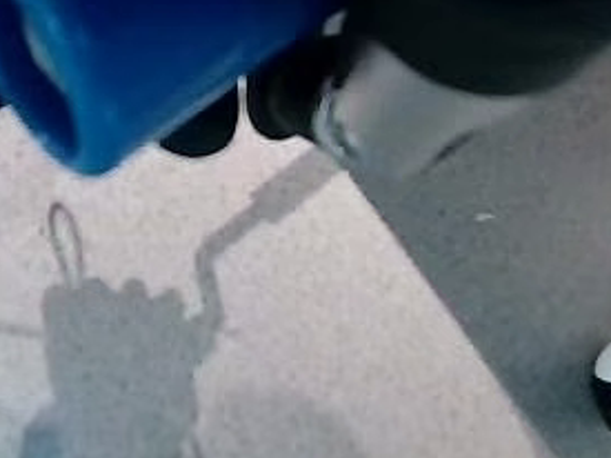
[INFO] the point at (352, 7) depth estimate: 9.5 cm
[INFO] deeper of the point at (594, 5) and the point at (485, 321): The point at (485, 321)
[INFO] depth reading for the point at (445, 121): 10.0 cm
